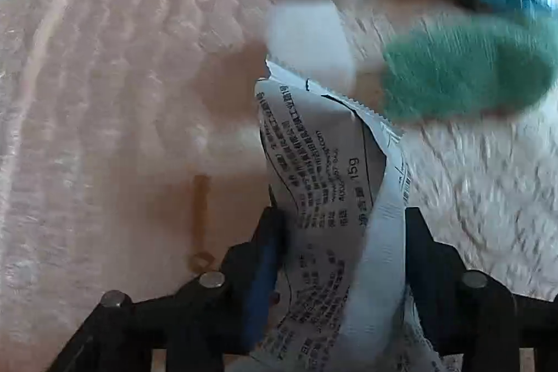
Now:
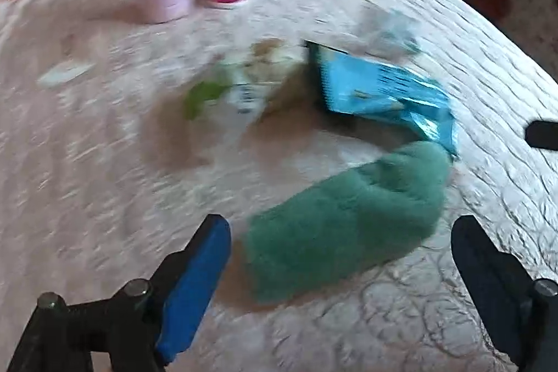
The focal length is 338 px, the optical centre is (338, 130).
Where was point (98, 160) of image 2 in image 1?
out of view
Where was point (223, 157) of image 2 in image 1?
[356, 6]
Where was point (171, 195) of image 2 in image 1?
hidden
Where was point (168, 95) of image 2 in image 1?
out of view
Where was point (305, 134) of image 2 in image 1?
[430, 4]
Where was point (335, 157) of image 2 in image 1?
hidden
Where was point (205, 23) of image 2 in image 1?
out of view
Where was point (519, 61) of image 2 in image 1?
out of view
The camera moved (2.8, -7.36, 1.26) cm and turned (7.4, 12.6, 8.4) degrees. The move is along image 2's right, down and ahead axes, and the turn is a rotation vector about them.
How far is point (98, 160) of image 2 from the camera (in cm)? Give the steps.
In image 1: out of view, so can't triangulate
Depth ≈ 20.2 cm
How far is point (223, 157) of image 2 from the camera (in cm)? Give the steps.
In image 1: (356, 6)
Lens distortion: too large to triangulate
Depth ≈ 22.5 cm
